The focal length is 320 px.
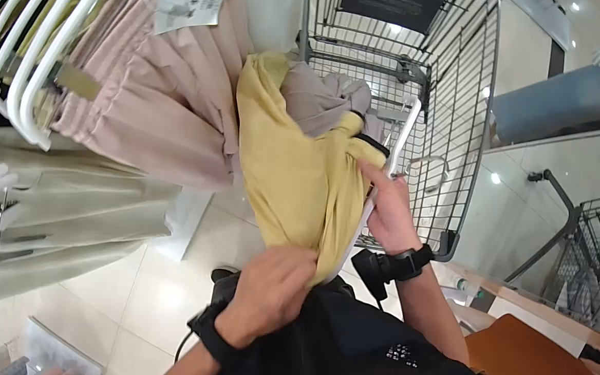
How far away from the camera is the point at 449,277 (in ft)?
4.573

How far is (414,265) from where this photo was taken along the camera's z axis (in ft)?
1.212

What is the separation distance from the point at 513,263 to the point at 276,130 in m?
1.575

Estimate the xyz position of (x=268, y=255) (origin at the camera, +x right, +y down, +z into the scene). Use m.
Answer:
(-0.035, 0.075, 0.342)

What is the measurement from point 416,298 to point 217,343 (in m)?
0.258

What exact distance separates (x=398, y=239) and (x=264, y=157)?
0.650ft

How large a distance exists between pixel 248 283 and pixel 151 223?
964 millimetres

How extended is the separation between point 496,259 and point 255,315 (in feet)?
4.882

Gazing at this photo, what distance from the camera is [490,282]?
130.4 cm

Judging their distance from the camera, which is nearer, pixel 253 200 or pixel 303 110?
pixel 253 200

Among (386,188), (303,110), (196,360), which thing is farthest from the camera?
(303,110)

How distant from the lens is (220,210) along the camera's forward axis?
1.331 metres

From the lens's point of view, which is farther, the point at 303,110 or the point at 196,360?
the point at 303,110

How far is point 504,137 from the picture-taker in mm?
1324

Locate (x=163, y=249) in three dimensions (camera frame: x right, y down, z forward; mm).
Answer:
(-612, 268, 1310)

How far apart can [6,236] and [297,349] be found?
0.556m

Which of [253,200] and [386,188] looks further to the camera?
[253,200]

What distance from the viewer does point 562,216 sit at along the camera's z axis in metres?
1.369

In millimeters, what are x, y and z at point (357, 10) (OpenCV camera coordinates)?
(165, -499, 772)

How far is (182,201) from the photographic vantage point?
51.21 inches

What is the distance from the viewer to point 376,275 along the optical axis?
39.7cm

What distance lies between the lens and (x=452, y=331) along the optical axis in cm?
34.9

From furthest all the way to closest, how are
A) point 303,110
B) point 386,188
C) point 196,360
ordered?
point 303,110 > point 386,188 > point 196,360
